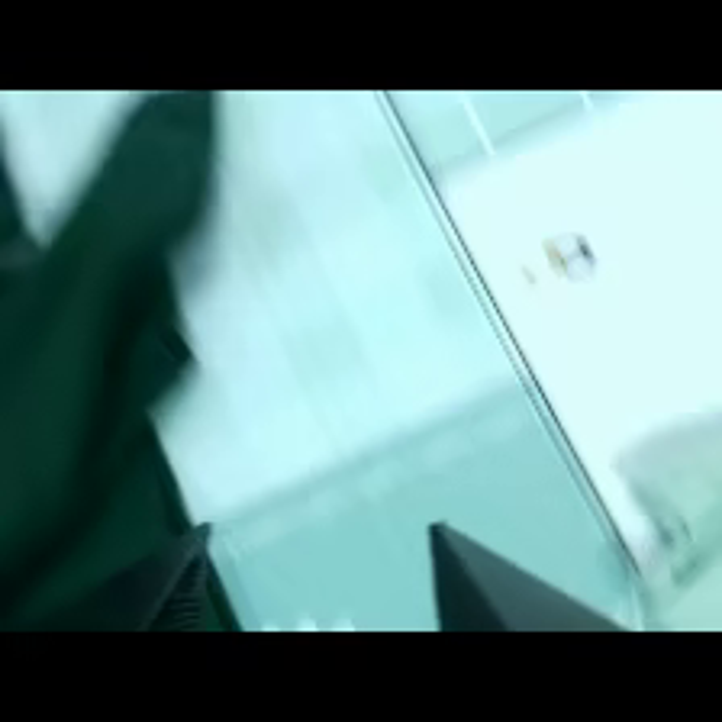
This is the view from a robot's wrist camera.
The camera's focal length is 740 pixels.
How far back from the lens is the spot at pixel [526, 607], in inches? 5.6
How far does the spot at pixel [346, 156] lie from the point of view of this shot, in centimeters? 40.9
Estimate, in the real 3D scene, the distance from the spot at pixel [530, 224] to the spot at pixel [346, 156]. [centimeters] 10.7
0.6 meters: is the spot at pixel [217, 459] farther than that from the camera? No
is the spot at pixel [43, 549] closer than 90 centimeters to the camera Yes
